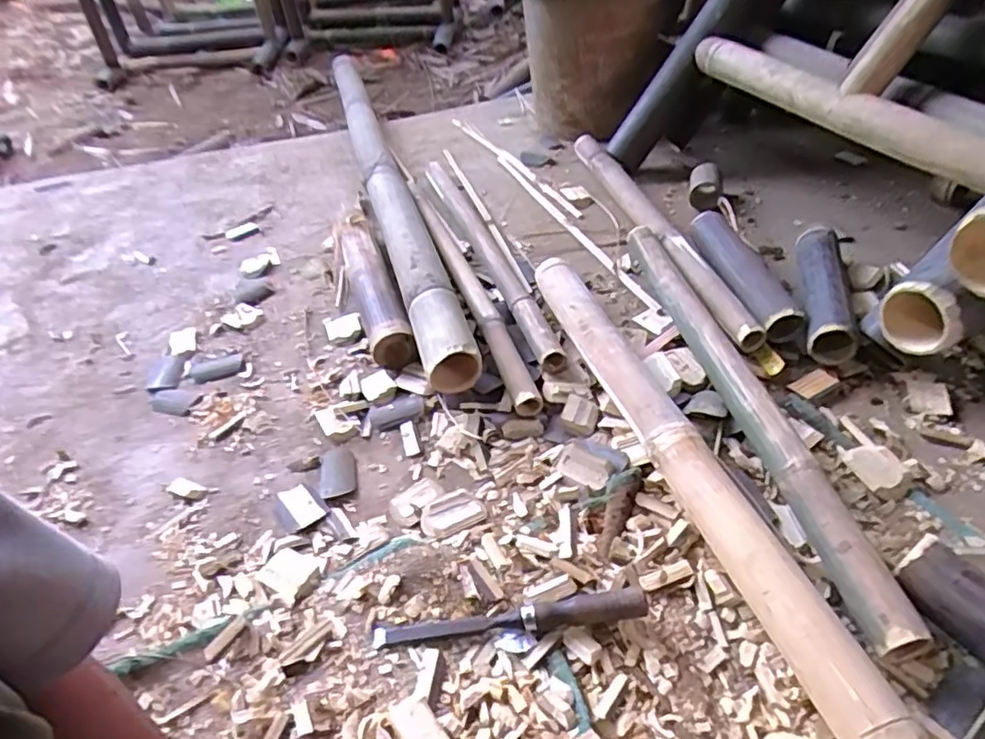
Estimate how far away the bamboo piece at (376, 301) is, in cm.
93.9
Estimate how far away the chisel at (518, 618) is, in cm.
55.9
